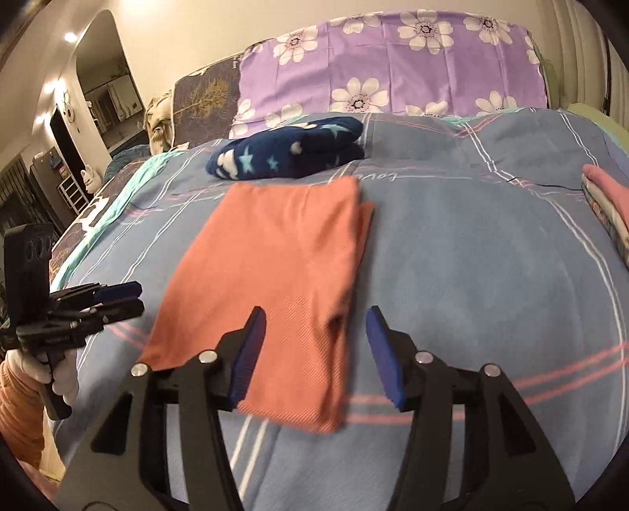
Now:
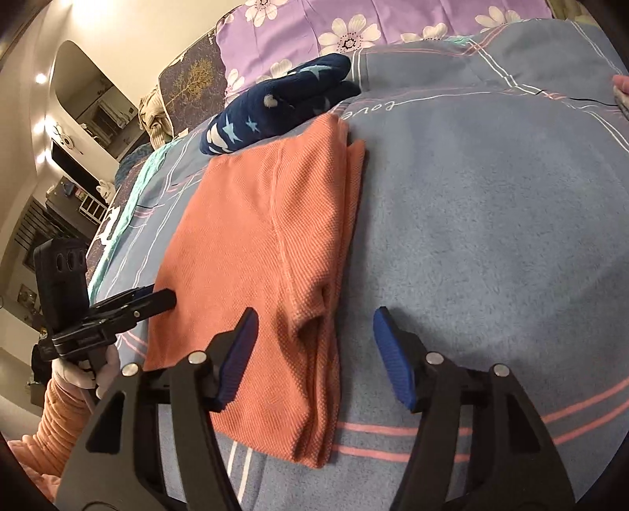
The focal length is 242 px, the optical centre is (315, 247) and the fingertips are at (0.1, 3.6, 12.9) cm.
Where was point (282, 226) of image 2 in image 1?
[310, 252]
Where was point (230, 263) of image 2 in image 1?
[255, 273]
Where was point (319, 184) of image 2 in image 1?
[343, 227]
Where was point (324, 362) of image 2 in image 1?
[341, 349]
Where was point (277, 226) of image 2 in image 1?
[305, 251]
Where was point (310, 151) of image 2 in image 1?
[337, 202]
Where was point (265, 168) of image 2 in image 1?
[291, 205]
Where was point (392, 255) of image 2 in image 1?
[388, 285]
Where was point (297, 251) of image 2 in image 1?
[323, 272]
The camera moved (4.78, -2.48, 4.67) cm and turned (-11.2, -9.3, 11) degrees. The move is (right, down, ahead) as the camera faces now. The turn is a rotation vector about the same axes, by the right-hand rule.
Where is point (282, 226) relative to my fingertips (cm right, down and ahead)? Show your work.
Same point in image 1: (310, 252)
Lens distortion: small
With the camera's turn undone = (310, 252) rotated by (11.2, 9.3, -11) degrees = (346, 201)
Parallax in x = 346 - 282 = 64 px
Pixels from centre = 346 - 315 = 31 px
Depth = (focal length * move right - pixels from centre * move ahead) / parallax = (242 * 4.78 - 31 * 4.67) / 64 = (1156.76 - 144.77) / 64 = 1011.99 / 64 = 15.8 cm
Right of the camera = (x - centre x) * depth / focal length = (282 - 315) * 15.8 / 242 = -2.2 cm
Down from the camera = (y - centre y) * depth / focal length = (226 - 247) * 15.8 / 242 = -1.4 cm
From the fingertips = (right, down, depth) - fingertips = (-2.2, -1.4, 15.8) - (0.1, 3.6, 12.9) = (-2.3, -5.0, 2.9) cm
Is that point where the fingertips would close? no
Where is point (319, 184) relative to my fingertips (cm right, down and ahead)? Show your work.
Same point in image 1: (343, 227)
Lens distortion: small
With the camera's turn undone = (343, 227) rotated by (11.2, 9.3, -11) degrees = (376, 167)
Parallax in x = 376 - 319 = 57 px
Pixels from centre = 376 - 315 = 61 px
Depth = (focal length * move right - pixels from centre * move ahead) / parallax = (242 * 4.78 - 61 * 4.67) / 57 = (1156.76 - 284.87) / 57 = 871.89 / 57 = 15.3 cm
Right of the camera = (x - centre x) * depth / focal length = (319 - 315) * 15.3 / 242 = 0.3 cm
Down from the camera = (y - centre y) * depth / focal length = (184 - 247) * 15.3 / 242 = -4.0 cm
From the fingertips = (right, down, depth) - fingertips = (0.3, -4.0, 15.3) - (0.1, 3.6, 12.9) = (0.2, -7.6, 2.4) cm
Is that point where the fingertips would close? no
